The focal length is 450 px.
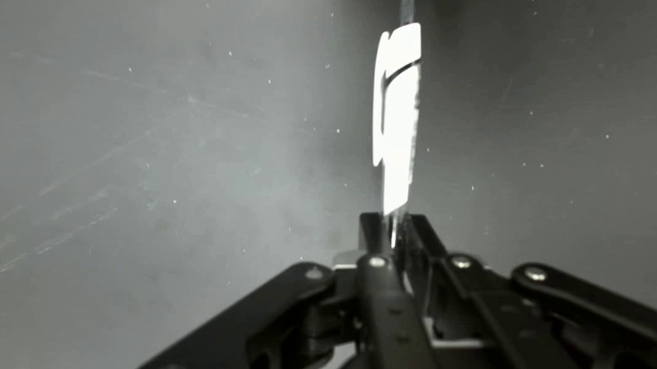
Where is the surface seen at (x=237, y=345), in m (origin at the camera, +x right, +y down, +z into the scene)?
(-0.019, 0.034, 0.092)

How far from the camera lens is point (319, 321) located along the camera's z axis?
4.68 inches

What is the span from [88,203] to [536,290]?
0.290m

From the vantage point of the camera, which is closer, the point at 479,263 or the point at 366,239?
the point at 479,263

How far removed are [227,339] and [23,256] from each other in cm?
29.9

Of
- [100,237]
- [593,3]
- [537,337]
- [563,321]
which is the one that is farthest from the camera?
[100,237]

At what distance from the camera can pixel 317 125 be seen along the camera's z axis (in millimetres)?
287

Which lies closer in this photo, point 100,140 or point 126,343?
point 100,140

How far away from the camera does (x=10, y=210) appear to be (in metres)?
0.308

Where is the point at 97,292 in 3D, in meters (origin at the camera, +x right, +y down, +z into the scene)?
(-0.169, 0.079, 0.321)

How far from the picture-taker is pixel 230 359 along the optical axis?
0.088m

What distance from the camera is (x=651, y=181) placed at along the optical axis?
0.289 metres

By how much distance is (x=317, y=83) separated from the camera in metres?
0.280

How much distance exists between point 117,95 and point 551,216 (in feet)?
0.959

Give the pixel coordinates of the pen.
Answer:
[400, 115]

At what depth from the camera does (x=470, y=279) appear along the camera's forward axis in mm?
120

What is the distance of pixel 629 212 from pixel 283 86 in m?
0.237

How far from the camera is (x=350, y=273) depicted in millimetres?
131
